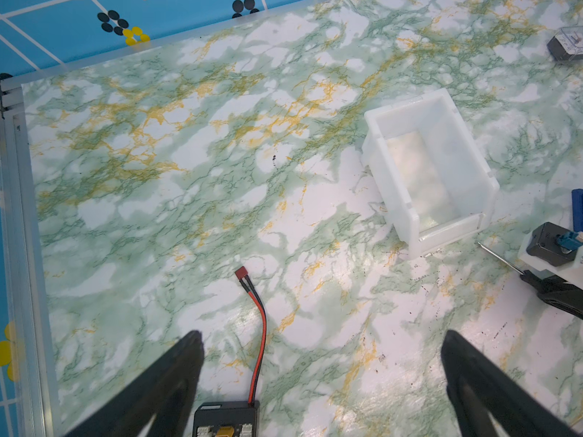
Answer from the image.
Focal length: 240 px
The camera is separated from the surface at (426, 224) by 33.5cm.
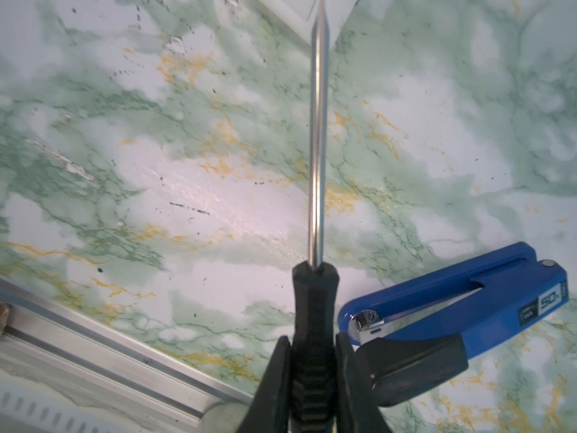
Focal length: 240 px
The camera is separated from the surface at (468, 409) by 21.3cm.
